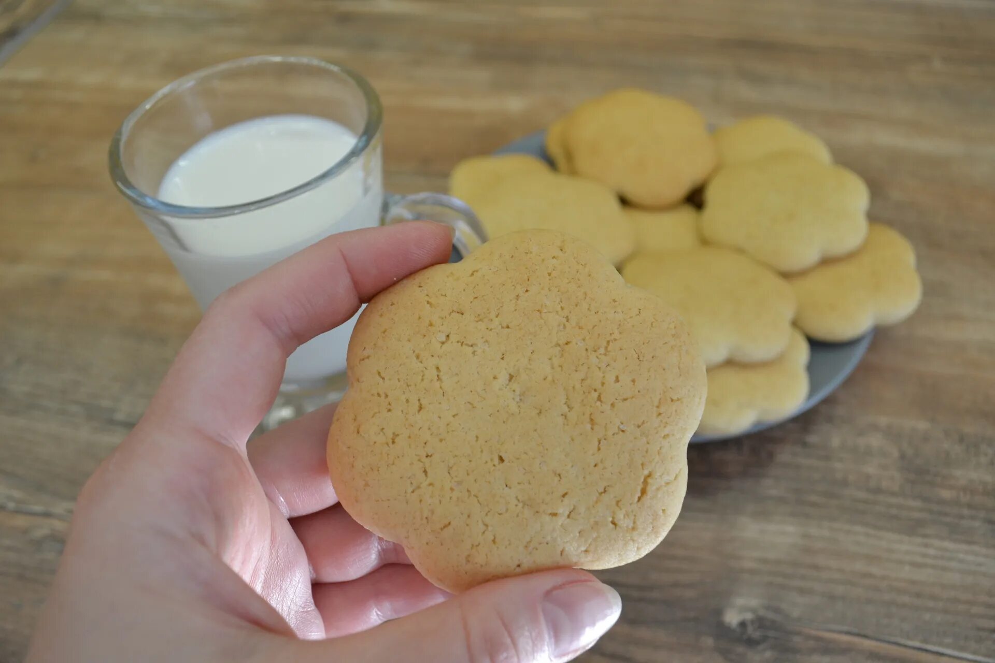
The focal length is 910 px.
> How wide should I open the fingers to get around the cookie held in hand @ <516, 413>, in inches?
3.0in.
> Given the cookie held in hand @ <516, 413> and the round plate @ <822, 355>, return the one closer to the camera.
The cookie held in hand.
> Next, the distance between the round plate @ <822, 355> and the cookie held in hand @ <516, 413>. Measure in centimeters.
15.1cm.
